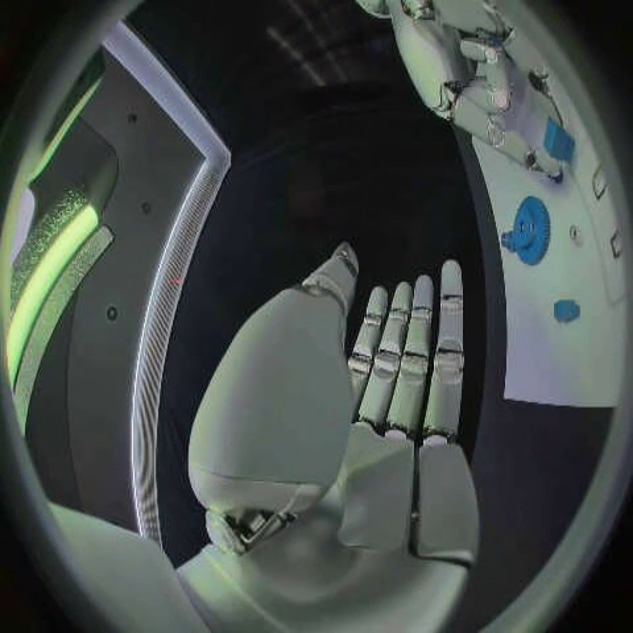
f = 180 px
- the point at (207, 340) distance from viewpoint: 802 mm
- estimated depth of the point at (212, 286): 892 mm
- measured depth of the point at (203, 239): 1090 mm
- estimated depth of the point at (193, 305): 932 mm
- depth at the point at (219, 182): 1273 mm
